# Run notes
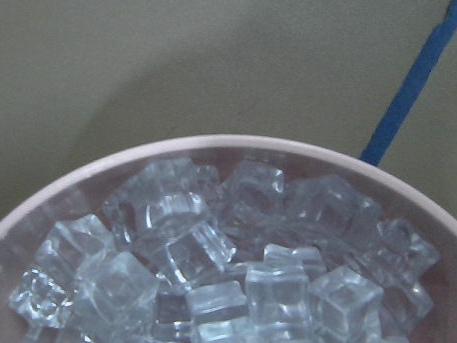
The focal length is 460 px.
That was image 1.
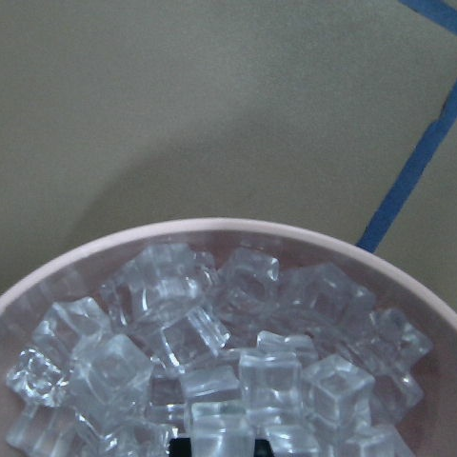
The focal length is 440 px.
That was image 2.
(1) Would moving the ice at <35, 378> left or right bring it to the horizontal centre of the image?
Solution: right
